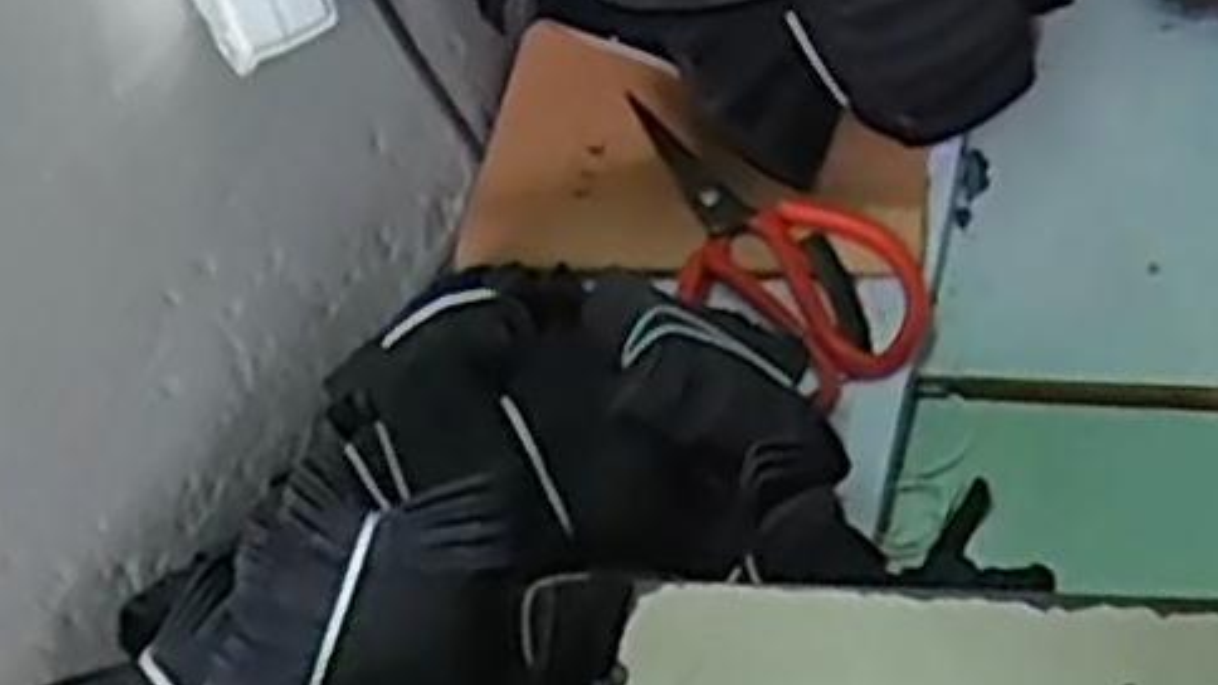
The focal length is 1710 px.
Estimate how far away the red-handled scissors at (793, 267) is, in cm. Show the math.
Edge pixels: (627, 97), (926, 337)
True size parallel to the image plane ≈ 16.8 cm
Size in the image = √((926 − 627)² + (337 − 97)²) = 383 px
Depth = focal length × true size ÷ size in the image = 1710 × 16.8 ÷ 383 = 75.0 cm
